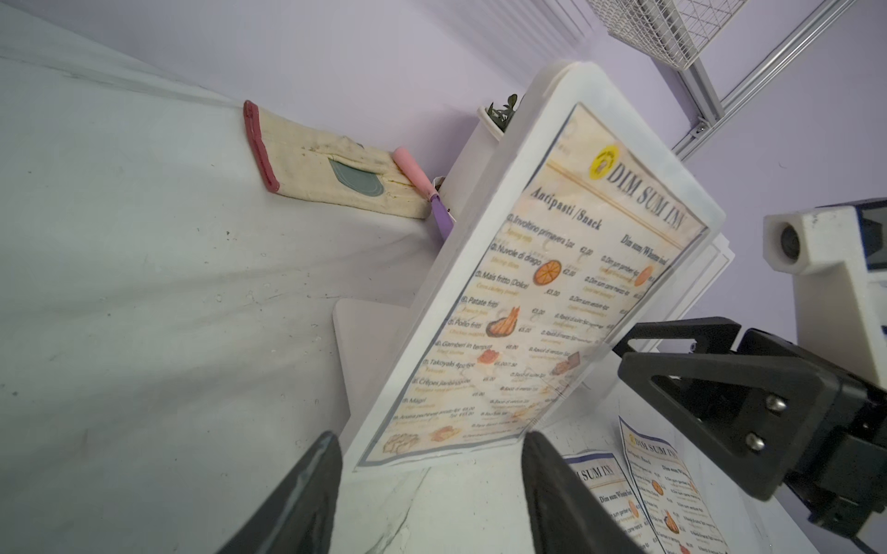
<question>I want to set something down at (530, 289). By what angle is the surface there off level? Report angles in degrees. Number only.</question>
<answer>78</answer>
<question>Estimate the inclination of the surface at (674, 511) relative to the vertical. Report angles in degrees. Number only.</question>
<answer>87</answer>
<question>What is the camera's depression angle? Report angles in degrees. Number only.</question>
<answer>32</answer>
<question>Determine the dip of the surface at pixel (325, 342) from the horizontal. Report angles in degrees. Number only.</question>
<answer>0</answer>
